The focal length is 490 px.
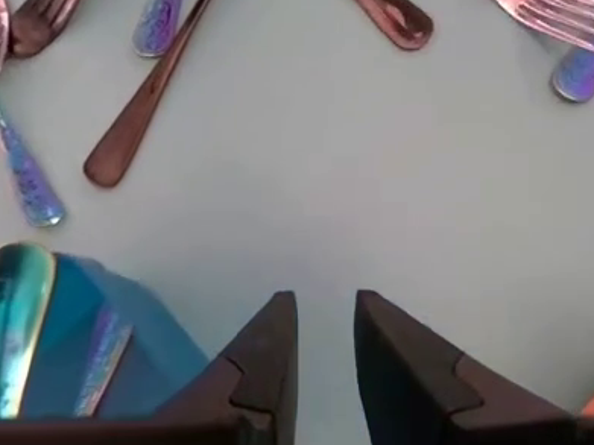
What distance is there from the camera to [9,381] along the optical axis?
159mm

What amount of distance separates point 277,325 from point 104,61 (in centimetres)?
20.7

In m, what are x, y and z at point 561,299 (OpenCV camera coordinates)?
(0.117, 0.034, 0.218)

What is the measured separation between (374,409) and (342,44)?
0.18 meters

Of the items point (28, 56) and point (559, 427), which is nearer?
point (559, 427)

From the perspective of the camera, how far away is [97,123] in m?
0.24

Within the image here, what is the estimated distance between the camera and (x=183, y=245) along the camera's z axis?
0.23 m

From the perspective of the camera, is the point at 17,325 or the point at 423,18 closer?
the point at 17,325

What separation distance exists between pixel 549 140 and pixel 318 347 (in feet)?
0.46

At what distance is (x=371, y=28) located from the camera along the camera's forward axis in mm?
234

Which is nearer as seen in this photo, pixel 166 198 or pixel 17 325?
pixel 17 325

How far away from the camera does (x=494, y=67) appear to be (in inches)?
9.02

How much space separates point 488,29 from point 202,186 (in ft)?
0.50

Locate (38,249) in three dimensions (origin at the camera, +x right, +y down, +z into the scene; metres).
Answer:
(-0.086, 0.009, 0.160)

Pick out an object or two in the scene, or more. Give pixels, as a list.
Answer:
- blue tray (31, 397)

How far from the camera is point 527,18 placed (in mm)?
229

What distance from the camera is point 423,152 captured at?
0.747ft

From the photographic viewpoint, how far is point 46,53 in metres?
0.24
